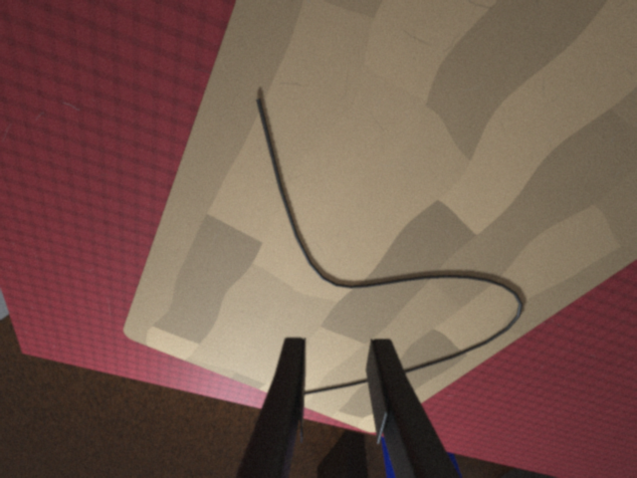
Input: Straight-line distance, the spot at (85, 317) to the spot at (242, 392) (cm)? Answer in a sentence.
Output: The distance of the spot at (85, 317) from the spot at (242, 392) is about 20.4 cm.
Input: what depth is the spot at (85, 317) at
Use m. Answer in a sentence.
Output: The estimated depth of the spot at (85, 317) from the camera is 0.284 m.
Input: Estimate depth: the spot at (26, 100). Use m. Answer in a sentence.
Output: The spot at (26, 100) sits 0.182 m from the camera.
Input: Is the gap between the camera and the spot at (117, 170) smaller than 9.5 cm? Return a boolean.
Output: false
